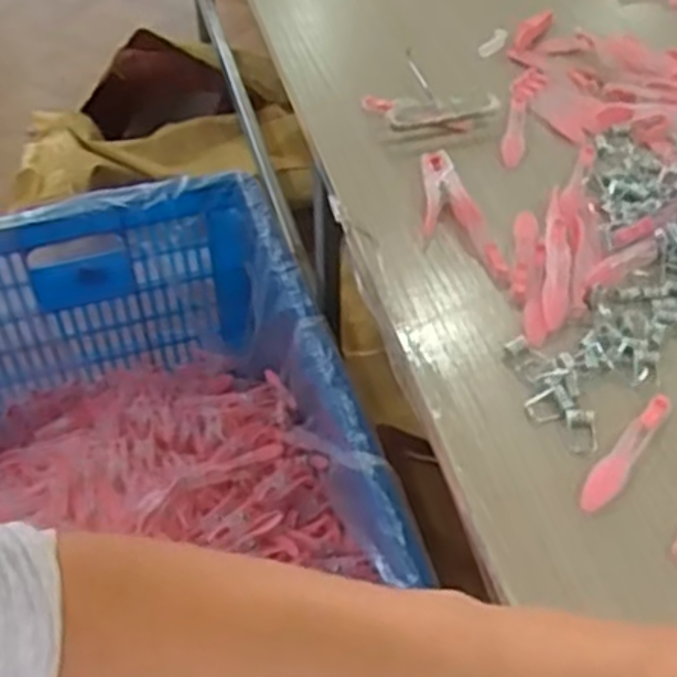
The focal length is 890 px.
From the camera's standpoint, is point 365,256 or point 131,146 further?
point 131,146

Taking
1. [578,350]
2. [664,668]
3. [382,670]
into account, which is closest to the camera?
[664,668]

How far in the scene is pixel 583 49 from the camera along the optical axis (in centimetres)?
68.7

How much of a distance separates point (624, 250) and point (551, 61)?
9.17 inches

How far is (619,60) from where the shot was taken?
2.185 feet

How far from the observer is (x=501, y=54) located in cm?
70.0

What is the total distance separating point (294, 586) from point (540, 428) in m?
0.174

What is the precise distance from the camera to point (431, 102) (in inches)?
24.36

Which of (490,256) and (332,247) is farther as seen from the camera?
(332,247)

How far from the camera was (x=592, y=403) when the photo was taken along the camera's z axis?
456mm

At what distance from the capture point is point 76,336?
4.143 feet

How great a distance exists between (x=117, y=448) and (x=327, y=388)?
0.894ft

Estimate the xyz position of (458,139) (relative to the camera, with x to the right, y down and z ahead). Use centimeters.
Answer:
(8.5, -14.2, 62.5)

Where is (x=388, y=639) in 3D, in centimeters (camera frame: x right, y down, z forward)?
(1.7, 10.1, 30.5)

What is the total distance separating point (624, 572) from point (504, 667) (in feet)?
0.419

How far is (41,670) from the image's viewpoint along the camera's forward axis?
34.6cm

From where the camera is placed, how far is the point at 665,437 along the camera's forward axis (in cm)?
44.3

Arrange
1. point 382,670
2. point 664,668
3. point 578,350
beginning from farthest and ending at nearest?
point 578,350, point 382,670, point 664,668

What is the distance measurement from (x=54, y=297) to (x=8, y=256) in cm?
9.5

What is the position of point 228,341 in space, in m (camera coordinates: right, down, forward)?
(-0.163, 0.003, 1.325)

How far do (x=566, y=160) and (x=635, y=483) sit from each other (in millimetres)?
255

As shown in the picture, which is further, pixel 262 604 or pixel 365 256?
pixel 365 256

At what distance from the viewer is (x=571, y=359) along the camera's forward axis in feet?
1.559
